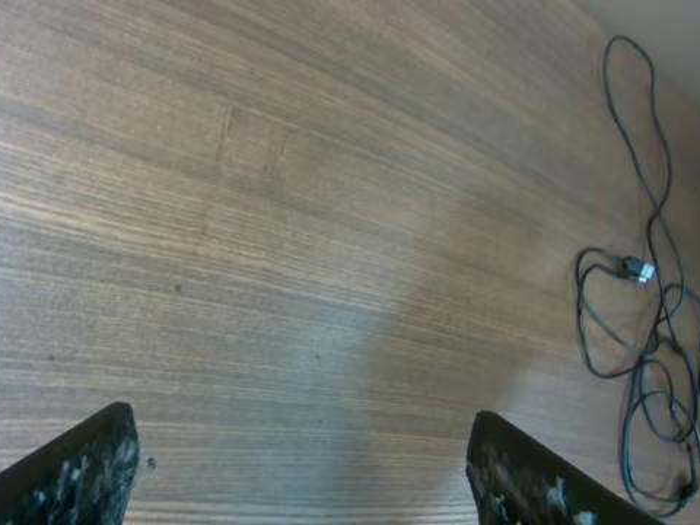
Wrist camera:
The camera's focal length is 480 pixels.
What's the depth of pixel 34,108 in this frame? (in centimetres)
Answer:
The camera is 21.6cm from pixel 34,108.
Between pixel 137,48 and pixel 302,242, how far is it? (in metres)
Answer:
Just about 0.144m.
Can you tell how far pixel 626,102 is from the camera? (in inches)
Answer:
Looks like 22.9in.
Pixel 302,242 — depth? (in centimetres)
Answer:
Close to 29.7cm.
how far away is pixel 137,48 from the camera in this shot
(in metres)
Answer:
0.249m.
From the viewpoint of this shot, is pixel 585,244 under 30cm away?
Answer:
no
